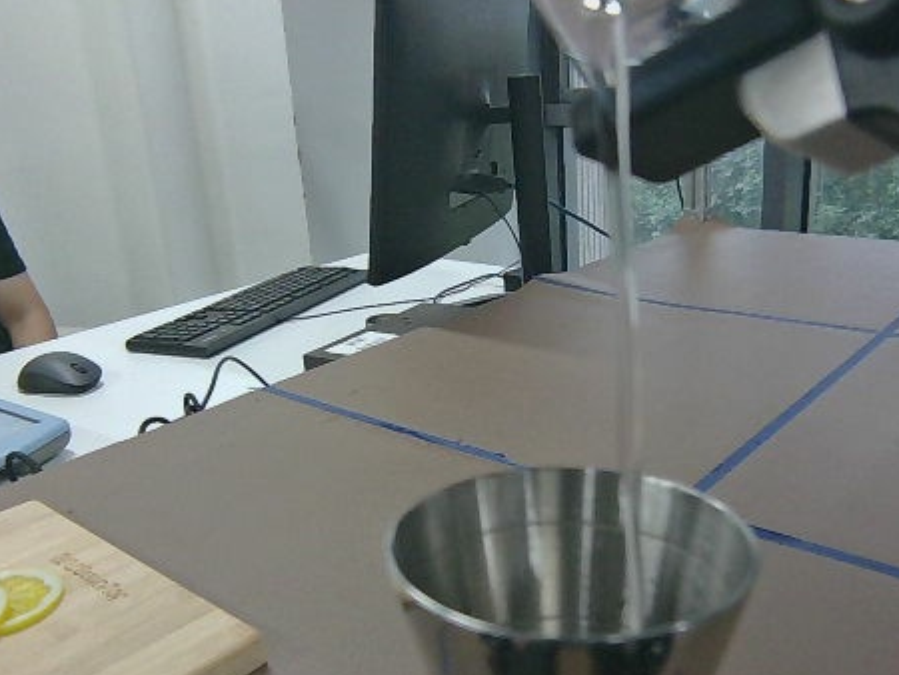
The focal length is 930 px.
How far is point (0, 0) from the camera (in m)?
2.384
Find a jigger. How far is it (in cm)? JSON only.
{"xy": [574, 668], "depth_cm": 14.7}
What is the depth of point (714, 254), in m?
1.194
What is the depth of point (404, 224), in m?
1.017
